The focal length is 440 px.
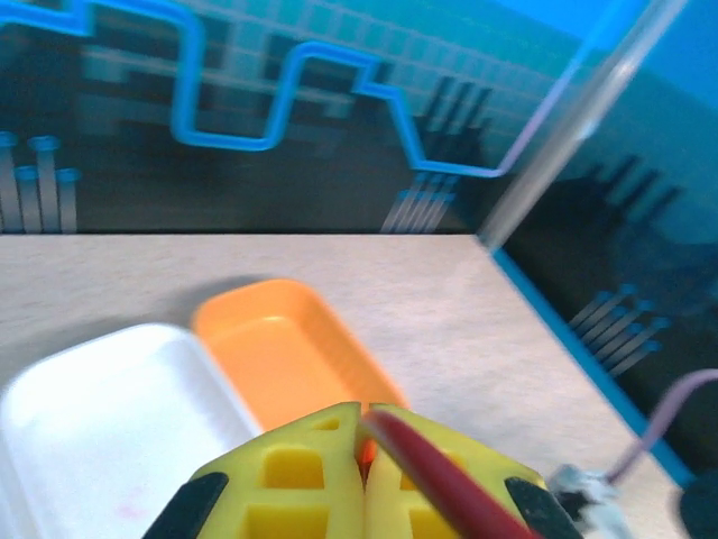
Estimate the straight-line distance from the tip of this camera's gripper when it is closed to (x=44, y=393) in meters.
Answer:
0.401

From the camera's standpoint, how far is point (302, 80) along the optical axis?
54.0cm

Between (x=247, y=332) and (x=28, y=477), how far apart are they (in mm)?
248

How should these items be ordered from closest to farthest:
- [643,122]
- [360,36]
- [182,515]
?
1. [182,515]
2. [360,36]
3. [643,122]

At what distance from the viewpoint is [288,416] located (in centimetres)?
48.0

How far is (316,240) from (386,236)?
15.0cm

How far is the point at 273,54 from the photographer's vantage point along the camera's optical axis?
50.2 centimetres

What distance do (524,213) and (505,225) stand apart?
4.4 cm

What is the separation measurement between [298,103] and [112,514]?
480mm

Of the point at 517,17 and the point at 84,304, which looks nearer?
the point at 84,304

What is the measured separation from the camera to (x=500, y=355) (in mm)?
696

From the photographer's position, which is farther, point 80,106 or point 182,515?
point 80,106

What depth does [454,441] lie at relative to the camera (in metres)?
0.073

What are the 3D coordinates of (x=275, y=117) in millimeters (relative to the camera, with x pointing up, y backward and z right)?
(195, -560, -107)

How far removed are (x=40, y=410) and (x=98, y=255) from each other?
0.721 ft

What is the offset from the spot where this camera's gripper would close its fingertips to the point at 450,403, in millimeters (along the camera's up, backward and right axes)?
(-146, -491, 121)

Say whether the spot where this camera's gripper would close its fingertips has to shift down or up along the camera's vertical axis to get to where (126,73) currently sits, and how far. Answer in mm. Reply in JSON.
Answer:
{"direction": "up", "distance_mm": 238}

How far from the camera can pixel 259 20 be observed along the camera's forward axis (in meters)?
0.470

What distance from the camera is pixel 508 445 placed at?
573 mm

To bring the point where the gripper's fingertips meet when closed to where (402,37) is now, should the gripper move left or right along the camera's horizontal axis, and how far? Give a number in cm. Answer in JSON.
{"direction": "right", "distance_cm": 5.4}

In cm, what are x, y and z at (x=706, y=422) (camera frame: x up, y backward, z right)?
(-23.5, -66.0, 53.0)

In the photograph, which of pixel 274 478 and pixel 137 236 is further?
pixel 137 236

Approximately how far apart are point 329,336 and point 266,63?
331 millimetres

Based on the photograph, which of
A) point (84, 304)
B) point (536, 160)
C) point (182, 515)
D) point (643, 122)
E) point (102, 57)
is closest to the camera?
point (182, 515)

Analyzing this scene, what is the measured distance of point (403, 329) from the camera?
0.654 metres

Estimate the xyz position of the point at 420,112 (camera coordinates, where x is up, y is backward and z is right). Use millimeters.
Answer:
(235, -656, 92)

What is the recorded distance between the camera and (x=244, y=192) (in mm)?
623
